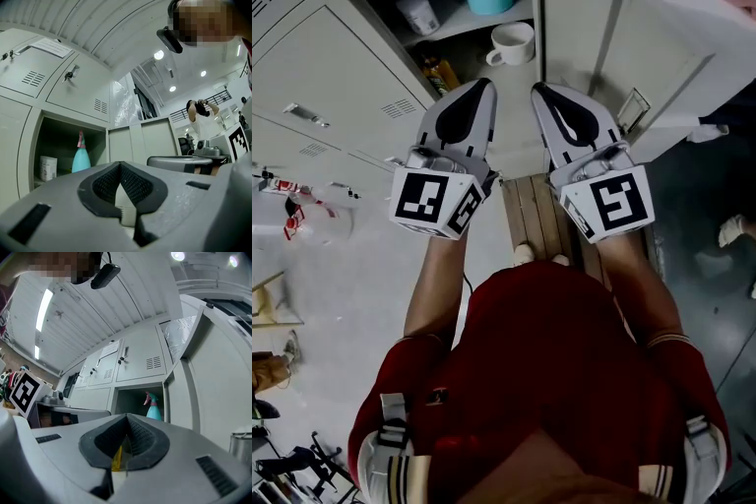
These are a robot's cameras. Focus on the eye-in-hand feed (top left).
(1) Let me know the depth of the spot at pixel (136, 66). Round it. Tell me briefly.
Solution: I'd say 1.13 m.
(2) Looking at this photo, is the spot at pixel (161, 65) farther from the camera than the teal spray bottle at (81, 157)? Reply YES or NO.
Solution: YES
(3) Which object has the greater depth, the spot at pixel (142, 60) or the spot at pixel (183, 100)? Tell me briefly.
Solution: The farther one is the spot at pixel (183, 100).
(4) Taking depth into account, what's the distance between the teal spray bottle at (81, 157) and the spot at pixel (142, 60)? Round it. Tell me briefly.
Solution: 1.56 m or so.
